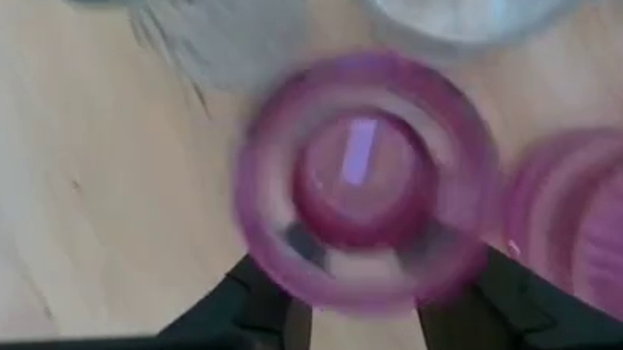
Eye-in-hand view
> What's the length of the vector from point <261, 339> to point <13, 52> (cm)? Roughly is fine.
29 centimetres.
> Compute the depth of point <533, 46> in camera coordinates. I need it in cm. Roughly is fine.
23 centimetres.
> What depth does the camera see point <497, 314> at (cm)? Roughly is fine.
6 centimetres.
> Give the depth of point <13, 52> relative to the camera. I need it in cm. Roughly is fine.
28 centimetres.
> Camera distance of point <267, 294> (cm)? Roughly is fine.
7 centimetres.
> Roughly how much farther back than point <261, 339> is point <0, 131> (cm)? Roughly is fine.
23 centimetres.
